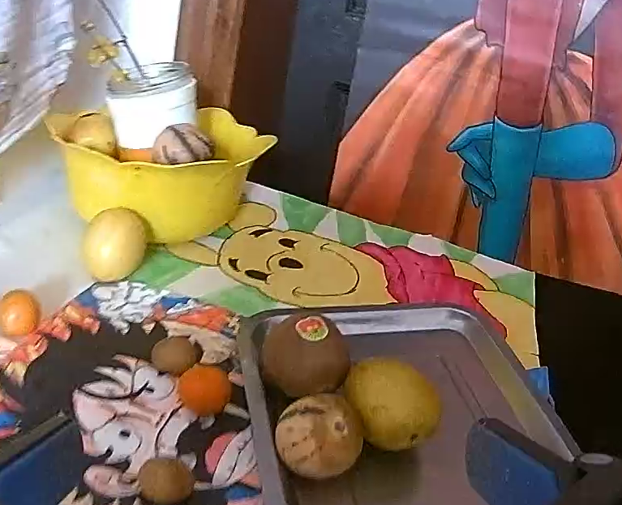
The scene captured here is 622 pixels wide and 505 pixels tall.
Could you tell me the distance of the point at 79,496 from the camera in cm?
28.1

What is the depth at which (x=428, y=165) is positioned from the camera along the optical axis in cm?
87.7

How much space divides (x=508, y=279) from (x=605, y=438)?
1.962 feet

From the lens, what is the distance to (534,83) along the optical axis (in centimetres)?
79.6

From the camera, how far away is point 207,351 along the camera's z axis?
0.43 metres

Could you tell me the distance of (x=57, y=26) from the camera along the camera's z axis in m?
0.50

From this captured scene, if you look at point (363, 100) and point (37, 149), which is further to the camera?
point (363, 100)

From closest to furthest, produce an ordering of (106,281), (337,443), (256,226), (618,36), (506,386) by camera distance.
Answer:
(337,443), (506,386), (106,281), (256,226), (618,36)

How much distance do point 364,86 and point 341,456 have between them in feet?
2.11

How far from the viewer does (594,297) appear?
0.90 meters

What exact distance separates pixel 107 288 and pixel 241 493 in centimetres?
23.2

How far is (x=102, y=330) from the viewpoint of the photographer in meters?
0.42

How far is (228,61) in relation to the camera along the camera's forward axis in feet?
2.15

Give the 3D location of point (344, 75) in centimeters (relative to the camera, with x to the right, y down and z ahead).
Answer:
(5.0, -25.7, 85.0)

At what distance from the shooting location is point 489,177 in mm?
862

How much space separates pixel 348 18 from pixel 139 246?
20.04 inches

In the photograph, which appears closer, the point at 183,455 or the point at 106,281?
the point at 183,455

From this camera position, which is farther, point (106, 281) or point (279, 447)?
point (106, 281)

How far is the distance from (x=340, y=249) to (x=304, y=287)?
0.09m

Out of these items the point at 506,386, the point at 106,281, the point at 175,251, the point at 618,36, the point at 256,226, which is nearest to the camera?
the point at 506,386

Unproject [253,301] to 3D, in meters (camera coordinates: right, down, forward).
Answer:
(-0.048, 0.041, 0.499)

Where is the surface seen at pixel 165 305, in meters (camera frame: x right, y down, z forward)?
(-0.116, 0.042, 0.468)

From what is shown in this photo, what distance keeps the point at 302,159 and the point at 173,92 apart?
1.400 feet
